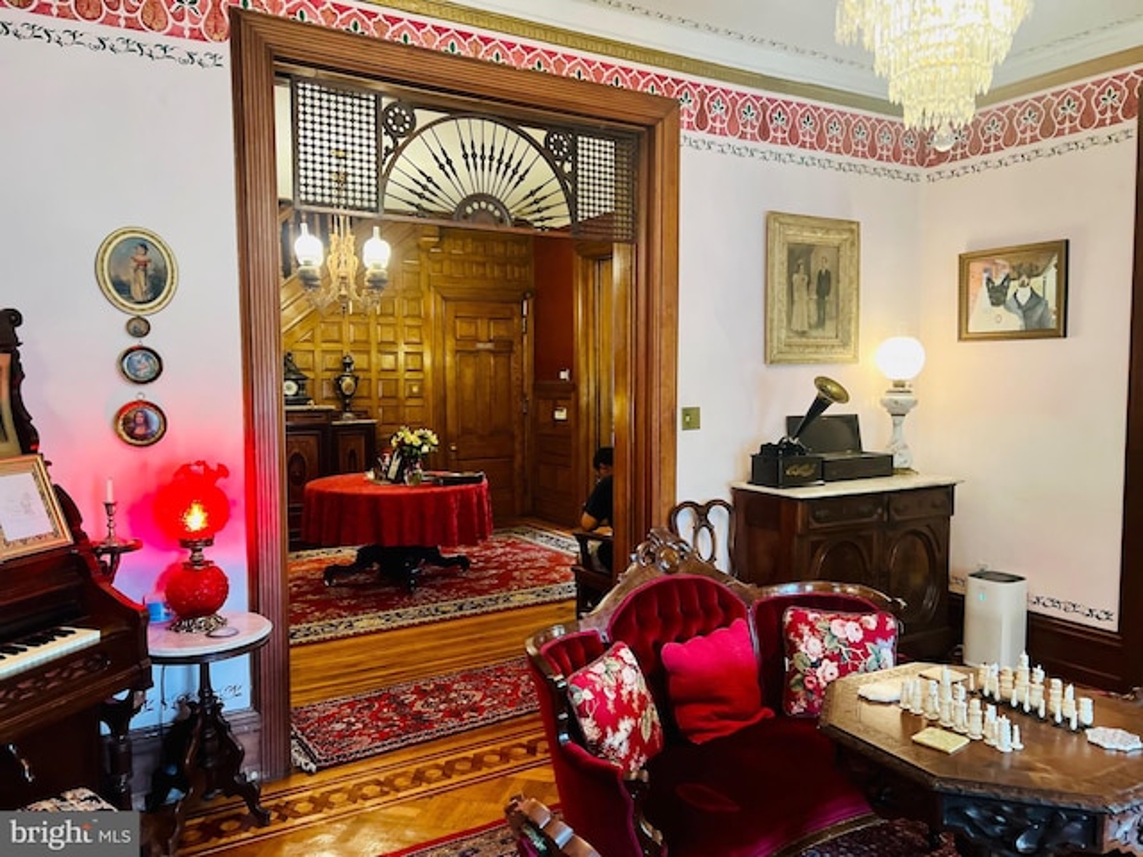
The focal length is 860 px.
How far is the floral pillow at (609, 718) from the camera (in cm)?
251.8
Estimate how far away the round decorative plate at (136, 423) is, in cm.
308.0
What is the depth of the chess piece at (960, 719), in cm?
229.5
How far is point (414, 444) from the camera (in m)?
6.328
